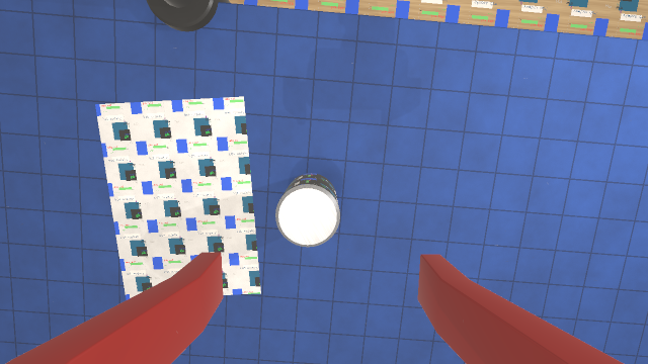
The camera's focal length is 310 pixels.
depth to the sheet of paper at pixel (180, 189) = 18 inches
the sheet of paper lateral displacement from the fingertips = 8 inches left
